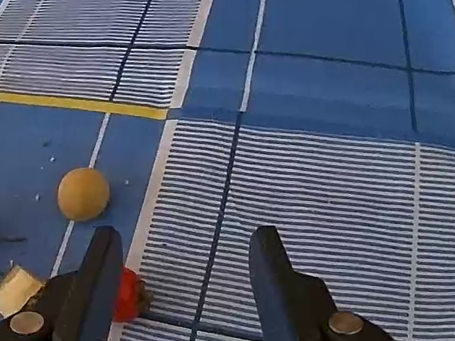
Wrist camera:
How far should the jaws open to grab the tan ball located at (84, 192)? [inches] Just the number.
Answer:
1.1
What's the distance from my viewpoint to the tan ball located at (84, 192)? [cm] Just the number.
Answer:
21.0
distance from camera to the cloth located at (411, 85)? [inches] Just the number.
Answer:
8.8
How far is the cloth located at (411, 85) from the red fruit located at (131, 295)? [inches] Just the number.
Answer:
7.2
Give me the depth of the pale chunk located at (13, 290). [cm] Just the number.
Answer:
17.5
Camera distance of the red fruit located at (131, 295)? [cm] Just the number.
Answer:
17.5
